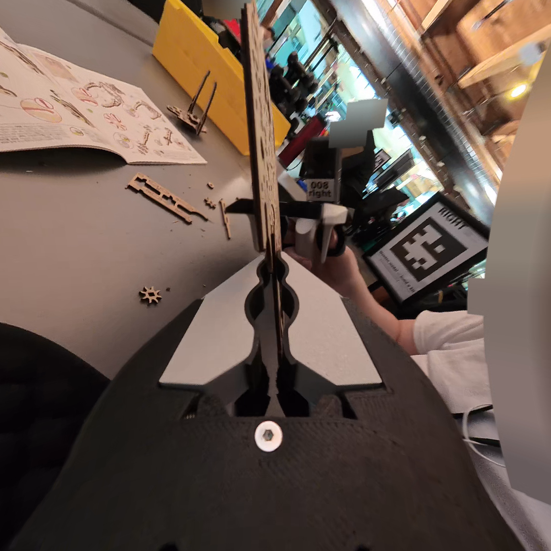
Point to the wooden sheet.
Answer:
[262, 134]

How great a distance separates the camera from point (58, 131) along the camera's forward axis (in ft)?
0.578

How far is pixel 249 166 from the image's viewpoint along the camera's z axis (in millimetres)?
521

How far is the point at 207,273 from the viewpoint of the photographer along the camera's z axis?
0.759ft

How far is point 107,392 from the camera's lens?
6.2cm

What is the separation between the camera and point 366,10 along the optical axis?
4506 mm

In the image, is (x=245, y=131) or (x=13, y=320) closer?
(x=13, y=320)

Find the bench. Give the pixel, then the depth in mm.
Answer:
(89, 238), 165 mm

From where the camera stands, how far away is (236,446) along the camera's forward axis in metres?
0.049

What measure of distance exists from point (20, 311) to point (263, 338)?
17.2 cm

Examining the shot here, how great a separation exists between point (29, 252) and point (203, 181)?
236 millimetres

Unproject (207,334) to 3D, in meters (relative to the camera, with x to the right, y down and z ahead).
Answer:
(-0.023, 0.020, 0.079)

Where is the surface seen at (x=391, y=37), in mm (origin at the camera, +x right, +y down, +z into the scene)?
(2188, -4493, 4358)

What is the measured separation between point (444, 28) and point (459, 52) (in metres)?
0.491

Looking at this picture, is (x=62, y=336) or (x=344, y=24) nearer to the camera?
(x=62, y=336)

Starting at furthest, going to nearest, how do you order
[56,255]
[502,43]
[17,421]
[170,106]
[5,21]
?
[502,43] → [170,106] → [5,21] → [56,255] → [17,421]

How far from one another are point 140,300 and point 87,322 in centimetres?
3.4

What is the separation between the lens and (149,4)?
0.729 m

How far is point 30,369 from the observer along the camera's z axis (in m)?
0.096
